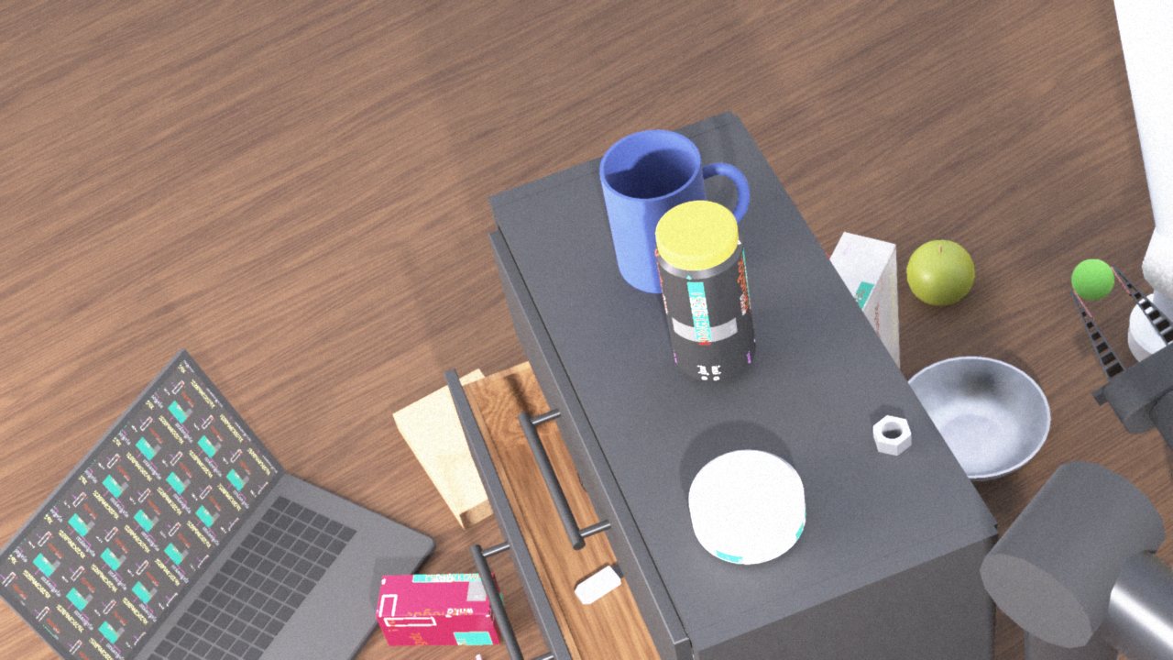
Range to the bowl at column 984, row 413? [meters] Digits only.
1.99
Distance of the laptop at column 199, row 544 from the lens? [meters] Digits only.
1.99
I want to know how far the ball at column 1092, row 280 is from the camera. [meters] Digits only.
1.85
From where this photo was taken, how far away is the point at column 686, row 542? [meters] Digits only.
1.36
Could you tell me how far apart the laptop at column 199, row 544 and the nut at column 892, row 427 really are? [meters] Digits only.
0.91
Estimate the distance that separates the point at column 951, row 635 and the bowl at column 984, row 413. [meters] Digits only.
0.62
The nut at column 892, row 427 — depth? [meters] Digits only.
1.39
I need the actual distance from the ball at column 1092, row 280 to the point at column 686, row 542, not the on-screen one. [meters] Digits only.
0.70
